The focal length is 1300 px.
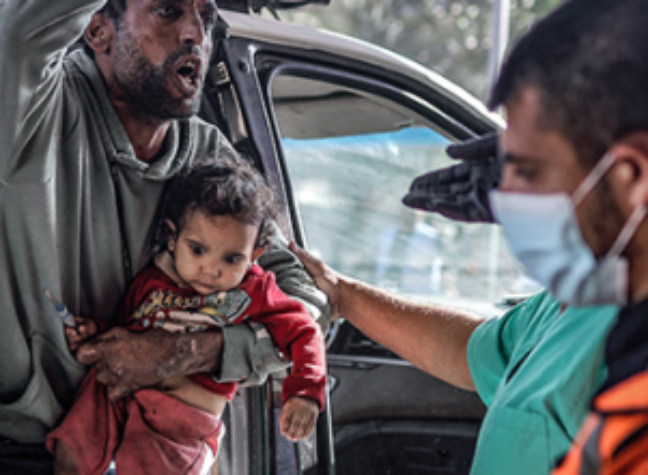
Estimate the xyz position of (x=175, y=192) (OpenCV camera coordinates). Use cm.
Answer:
(-29, -9, 254)

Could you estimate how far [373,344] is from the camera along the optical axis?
10.7 feet

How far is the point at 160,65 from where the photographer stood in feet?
8.25

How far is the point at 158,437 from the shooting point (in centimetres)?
241

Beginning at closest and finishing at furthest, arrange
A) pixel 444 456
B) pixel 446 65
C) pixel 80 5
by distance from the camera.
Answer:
1. pixel 80 5
2. pixel 444 456
3. pixel 446 65

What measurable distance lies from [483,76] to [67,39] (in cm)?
2051

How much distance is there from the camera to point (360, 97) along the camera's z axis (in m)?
3.54

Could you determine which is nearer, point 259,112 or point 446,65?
point 259,112

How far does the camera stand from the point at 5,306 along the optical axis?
2.31 metres

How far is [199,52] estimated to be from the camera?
2555 millimetres

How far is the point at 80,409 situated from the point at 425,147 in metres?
1.97

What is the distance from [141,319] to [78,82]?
1.56ft

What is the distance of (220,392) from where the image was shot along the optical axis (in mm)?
2512

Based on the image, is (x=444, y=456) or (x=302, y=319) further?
(x=444, y=456)

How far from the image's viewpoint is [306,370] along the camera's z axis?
247cm

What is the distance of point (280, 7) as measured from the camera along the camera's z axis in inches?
129

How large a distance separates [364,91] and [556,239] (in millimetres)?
1875

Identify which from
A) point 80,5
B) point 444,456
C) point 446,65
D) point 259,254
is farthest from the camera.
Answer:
point 446,65

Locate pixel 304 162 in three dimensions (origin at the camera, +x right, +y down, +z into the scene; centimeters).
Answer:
(-6, -25, 424)

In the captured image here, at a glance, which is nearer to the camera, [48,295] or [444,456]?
[48,295]

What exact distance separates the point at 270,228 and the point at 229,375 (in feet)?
1.15

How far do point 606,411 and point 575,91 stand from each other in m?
0.37

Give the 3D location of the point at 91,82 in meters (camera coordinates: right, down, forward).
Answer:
(-0.46, -0.30, 2.51)
